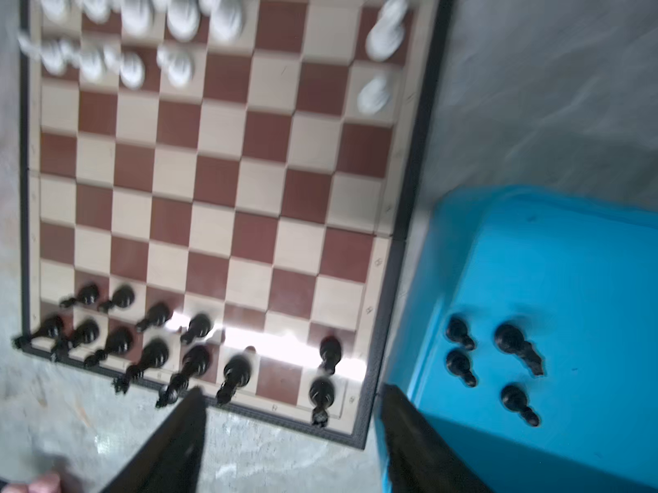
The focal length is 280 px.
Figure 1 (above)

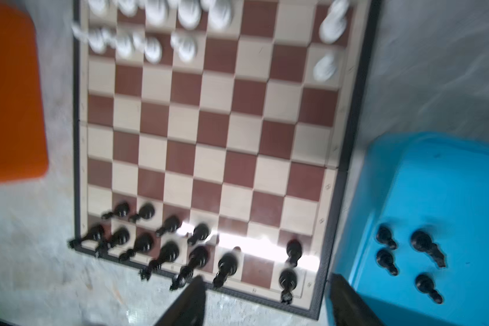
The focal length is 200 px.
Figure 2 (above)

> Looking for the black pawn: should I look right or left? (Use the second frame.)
right
